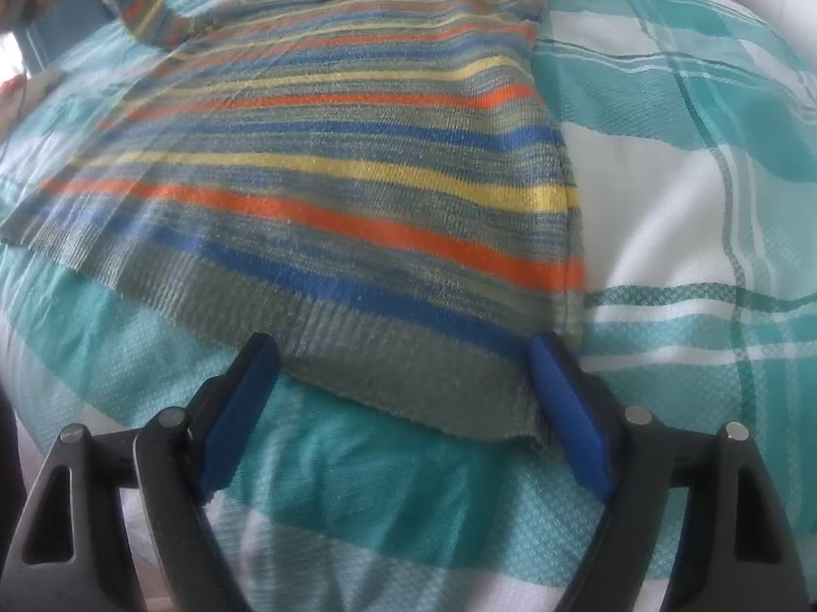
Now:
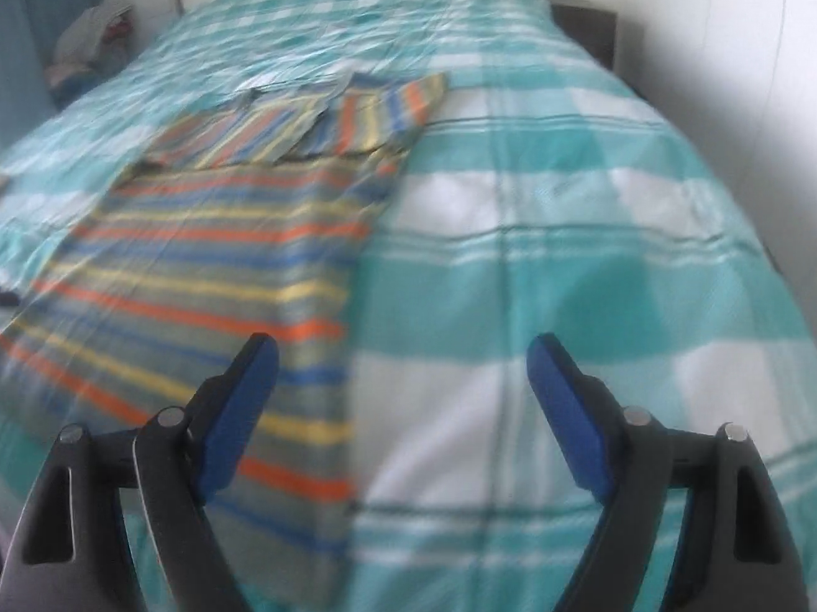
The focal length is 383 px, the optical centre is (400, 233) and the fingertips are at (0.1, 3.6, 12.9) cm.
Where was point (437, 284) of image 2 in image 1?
[621, 82]
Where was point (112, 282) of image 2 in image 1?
[210, 93]
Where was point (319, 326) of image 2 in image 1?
[521, 90]
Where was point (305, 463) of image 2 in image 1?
[528, 235]
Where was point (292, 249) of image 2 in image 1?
[456, 41]
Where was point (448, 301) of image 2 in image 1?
[638, 95]
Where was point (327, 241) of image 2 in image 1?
[498, 34]
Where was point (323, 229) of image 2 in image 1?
[488, 28]
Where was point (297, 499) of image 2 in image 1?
[523, 283]
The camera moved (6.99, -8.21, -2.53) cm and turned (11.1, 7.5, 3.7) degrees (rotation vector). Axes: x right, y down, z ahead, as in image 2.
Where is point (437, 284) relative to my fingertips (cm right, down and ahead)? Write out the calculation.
Same point in image 1: (621, 82)
Lens distortion: too large to triangulate
Estimated depth ≈ 22.0 cm
Right of the camera = (x - centre x) · depth / focal length = (437 - 400) · 22.0 / 383 = 2.1 cm
Down from the camera = (y - centre y) · depth / focal length = (284 - 233) · 22.0 / 383 = 2.9 cm
From the fingertips = (right, down, depth) - fingertips = (2.1, 2.9, 22.0) - (0.1, 3.6, 12.9) = (2.0, -0.7, 9.1) cm
If I closed now, would that point be between the fingertips? no
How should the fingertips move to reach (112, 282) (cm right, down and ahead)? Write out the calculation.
Same point in image 1: (210, 93)
Lens distortion: too large to triangulate
Estimated depth ≈ 24.2 cm
Right of the camera ≈ -23.2 cm
Down from the camera ≈ 3.9 cm
From the fingertips = (right, down, depth) - fingertips = (-23.2, 3.9, 24.2) - (0.1, 3.6, 12.9) = (-23.3, 0.3, 11.3) cm
If I closed now, would that point be between the fingertips? no
